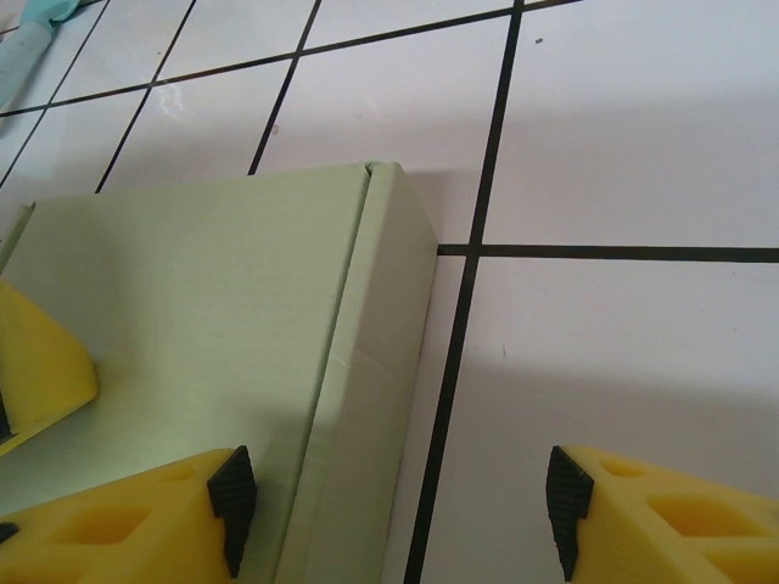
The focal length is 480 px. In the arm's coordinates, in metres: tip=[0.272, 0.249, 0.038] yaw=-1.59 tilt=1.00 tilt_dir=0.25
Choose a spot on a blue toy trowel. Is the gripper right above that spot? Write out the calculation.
Blue toy trowel: at (26, 45)
Going straight down, the gripper lands at: (448, 489)
Gap right in the image ≈ -0.275 m
Gap up in the image ≈ 0.298 m
Image right, in the arm's axes = (cos(yaw), sin(yaw)) = (cos(-1.59), sin(-1.59)) = (-0.019, -1.000)
Image up, in the arm's axes = (-sin(yaw), cos(yaw)) = (1.000, -0.019)
Move = gap right · image right + gap up · image up = -0.275 · (-0.019, -1.000) + 0.298 · (1.000, -0.019) = (0.303, 0.269) m
Goal = tip + move = (0.272, 0.249) + (0.303, 0.269) = (0.575, 0.518) m
Length of the move = √(0.303² + 0.269²) = 0.405 m
Lined up (within 0.02 m)? 0.405 ≥ 0.02, so no
